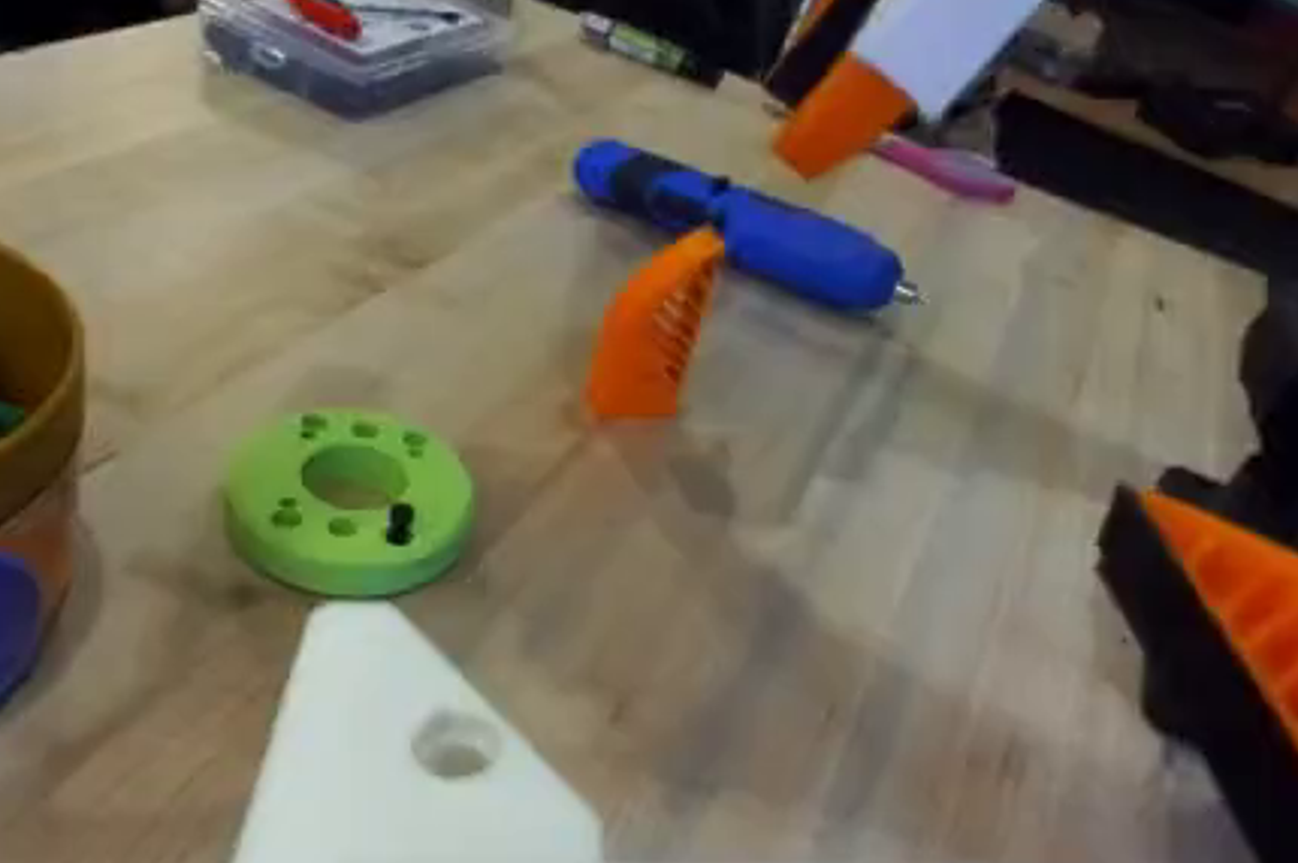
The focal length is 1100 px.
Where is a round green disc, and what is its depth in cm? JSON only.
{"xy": [351, 499], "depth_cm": 41.0}
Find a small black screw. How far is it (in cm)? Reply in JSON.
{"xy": [399, 535], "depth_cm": 37.6}
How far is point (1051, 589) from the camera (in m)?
0.474
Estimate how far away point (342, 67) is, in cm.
68.8
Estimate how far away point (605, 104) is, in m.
0.833
